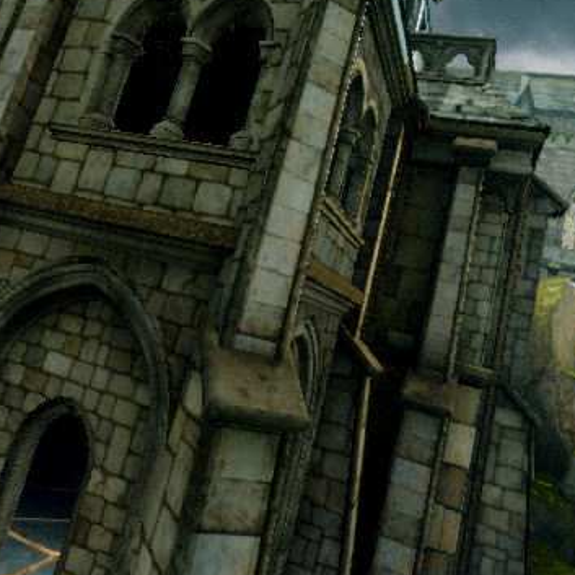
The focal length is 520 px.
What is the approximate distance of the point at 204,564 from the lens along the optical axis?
4.02 m

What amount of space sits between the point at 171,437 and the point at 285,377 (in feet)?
3.69

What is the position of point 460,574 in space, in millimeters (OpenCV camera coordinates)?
(3061, 4913, 9862)

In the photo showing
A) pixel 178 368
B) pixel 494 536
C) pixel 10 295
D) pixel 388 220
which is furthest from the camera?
pixel 494 536

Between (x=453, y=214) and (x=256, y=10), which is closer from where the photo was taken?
(x=256, y=10)

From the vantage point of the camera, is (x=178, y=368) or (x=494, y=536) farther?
(x=494, y=536)

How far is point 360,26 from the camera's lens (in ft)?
15.5

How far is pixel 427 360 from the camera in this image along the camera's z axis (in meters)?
8.66

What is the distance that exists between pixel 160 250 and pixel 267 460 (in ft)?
6.93

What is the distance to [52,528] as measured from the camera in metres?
9.73

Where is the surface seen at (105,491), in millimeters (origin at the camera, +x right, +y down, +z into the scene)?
(-1667, 1821, 5252)

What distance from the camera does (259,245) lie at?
4.46 metres

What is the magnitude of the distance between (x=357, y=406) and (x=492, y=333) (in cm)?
387

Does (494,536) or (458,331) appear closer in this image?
(458,331)

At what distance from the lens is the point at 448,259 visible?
8.74 metres

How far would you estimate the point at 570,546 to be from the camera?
34.6 feet

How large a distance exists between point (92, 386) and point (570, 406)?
36.4 ft

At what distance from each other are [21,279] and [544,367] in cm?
1162

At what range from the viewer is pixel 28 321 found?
18.9 feet

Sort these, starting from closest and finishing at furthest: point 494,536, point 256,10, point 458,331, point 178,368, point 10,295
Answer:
point 178,368
point 256,10
point 10,295
point 458,331
point 494,536

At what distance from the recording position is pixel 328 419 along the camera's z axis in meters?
7.94

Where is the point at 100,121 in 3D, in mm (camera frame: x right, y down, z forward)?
(-2053, -1853, 5626)

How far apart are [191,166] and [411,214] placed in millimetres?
5295
